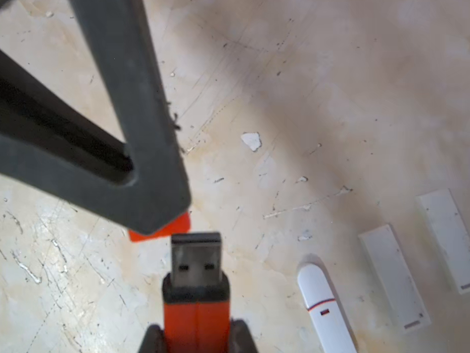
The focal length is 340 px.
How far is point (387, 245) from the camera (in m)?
0.205
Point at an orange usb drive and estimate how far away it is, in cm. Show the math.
Location: (195, 282)
Edge pixels: (164, 320), (229, 317)
Apparent size = √((229 − 164)² + (320 − 317)²) = 65 px
Physical size ≈ 1.6 cm
Distance from the camera = focal length × physical size ÷ apparent size = 340 × 1.6 ÷ 65 = 8.4 cm
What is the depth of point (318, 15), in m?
0.237
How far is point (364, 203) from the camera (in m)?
0.216
